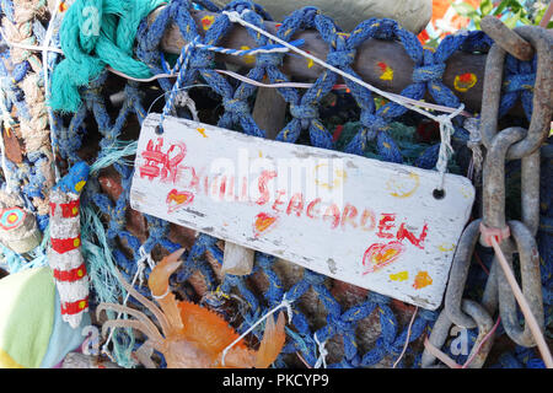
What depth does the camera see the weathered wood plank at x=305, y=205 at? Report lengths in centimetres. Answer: 57.0
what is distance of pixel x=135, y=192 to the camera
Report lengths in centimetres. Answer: 65.7
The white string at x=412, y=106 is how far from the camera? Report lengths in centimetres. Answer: 53.5
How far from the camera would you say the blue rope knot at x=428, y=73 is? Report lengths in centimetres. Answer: 51.7
